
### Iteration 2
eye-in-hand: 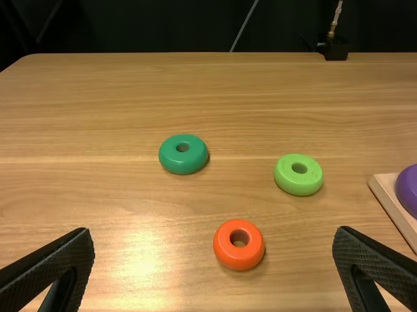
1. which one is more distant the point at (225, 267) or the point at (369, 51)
The point at (369, 51).

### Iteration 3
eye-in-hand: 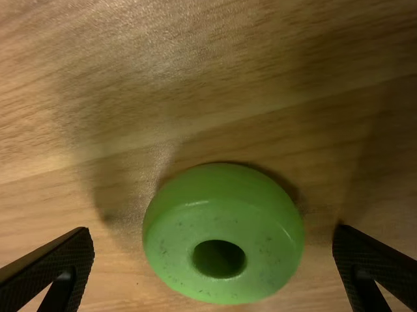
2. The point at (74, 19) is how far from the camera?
About 6.6 centimetres.
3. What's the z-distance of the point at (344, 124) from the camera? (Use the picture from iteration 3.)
About 7.4 centimetres.
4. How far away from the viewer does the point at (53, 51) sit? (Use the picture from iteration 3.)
About 7.1 centimetres.
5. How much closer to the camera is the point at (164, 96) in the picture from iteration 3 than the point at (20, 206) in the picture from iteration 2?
18.4 centimetres.
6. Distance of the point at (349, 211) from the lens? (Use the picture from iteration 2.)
About 25.5 centimetres.
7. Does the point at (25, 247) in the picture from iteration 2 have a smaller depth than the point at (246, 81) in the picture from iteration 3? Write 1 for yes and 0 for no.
0
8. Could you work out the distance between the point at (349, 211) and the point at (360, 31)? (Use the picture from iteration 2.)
About 52.0 centimetres.
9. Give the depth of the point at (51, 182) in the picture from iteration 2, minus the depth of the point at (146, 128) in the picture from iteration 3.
20.3 centimetres.
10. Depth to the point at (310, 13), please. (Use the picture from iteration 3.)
About 6.1 centimetres.
